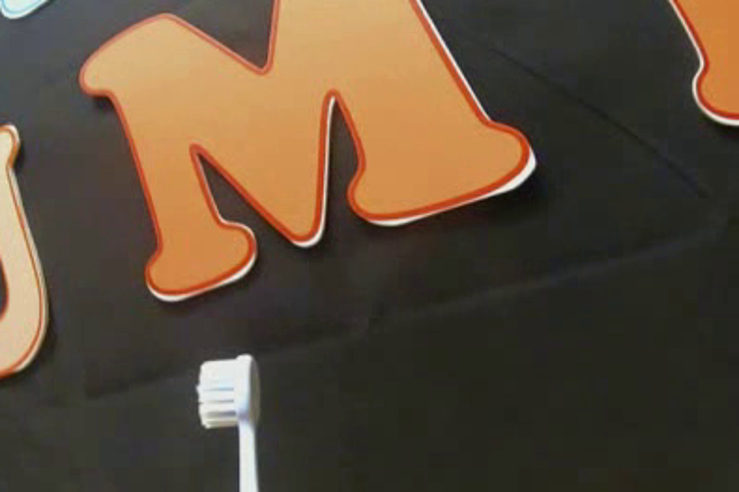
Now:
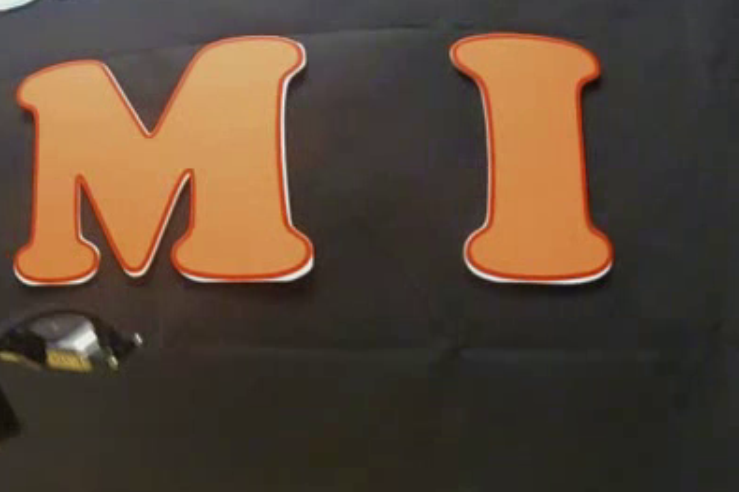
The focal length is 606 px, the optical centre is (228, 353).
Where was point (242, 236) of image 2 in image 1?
[433, 150]
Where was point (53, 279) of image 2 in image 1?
[202, 284]
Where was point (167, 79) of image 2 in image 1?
[257, 5]
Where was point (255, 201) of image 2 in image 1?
[431, 102]
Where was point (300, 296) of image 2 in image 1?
[533, 205]
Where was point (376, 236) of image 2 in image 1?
[592, 105]
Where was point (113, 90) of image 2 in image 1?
[196, 38]
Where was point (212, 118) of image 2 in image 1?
[333, 27]
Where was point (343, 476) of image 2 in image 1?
[661, 427]
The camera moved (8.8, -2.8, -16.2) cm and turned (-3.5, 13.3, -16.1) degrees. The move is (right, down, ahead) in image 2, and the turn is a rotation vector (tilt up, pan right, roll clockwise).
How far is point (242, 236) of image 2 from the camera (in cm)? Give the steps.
Match in image 1: (433, 150)
Lens distortion: too large to triangulate
Estimated depth ≈ 58.7 cm
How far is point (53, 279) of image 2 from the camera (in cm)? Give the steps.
Match in image 1: (202, 284)
Lens distortion: too large to triangulate
Estimated depth ≈ 67.2 cm
